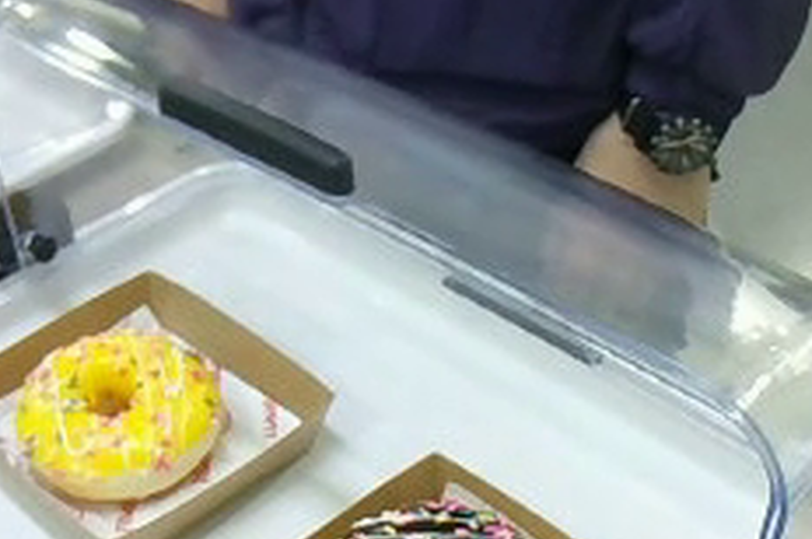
**Question:** is the yellow donut too wide for a gripper opening of 0.2 m? (yes/no)
**Answer:** no

**Question:** which way should the yellow donut move sideways to be horizontally centered in the image? one word please.
**Answer:** right

